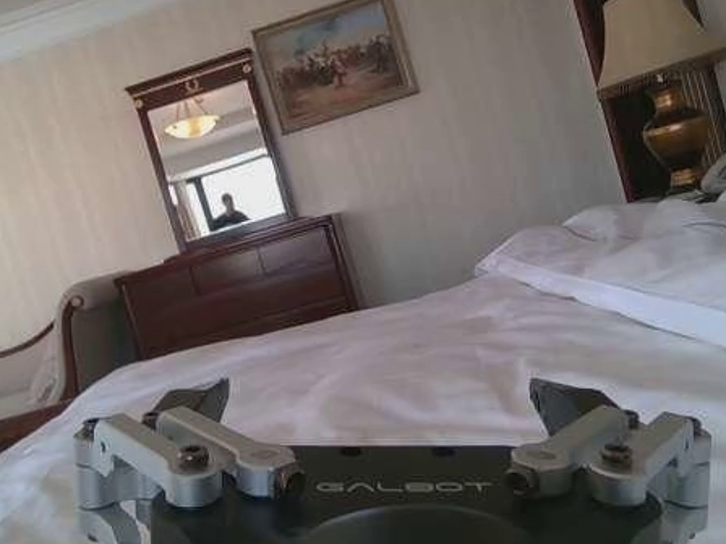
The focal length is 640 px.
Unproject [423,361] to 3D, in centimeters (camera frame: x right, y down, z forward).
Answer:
(8.6, 12.8, 91.5)

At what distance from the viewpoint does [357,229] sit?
140.58 inches

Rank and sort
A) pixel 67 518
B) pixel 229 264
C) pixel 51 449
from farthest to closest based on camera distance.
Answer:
pixel 229 264
pixel 51 449
pixel 67 518

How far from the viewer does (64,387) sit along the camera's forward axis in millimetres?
2980

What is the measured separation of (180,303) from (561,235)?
2.149m

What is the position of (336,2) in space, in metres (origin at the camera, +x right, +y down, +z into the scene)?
(-0.148, -1.490, 3.423)

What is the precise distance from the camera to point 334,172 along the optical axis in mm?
3539

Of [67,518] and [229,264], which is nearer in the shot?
[67,518]

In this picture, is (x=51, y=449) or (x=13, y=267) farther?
(x=13, y=267)

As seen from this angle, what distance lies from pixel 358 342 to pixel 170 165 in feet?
8.806

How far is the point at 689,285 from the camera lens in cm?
73.9

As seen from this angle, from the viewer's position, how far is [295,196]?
3563 mm

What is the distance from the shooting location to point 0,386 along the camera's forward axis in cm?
359.9

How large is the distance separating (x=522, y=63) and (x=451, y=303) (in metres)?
2.455

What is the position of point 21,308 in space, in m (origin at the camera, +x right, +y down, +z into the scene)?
(-2.015, 0.215, 3.693)

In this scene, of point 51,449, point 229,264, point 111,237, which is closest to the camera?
point 51,449

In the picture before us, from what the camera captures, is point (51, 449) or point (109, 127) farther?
point (109, 127)

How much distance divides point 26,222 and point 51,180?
0.952ft

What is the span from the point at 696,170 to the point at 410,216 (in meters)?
1.625

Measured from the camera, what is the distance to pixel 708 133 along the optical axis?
2.170m

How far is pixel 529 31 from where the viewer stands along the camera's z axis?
340.6 centimetres

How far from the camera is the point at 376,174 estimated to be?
3.531 metres

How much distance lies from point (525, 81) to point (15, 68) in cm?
289.3
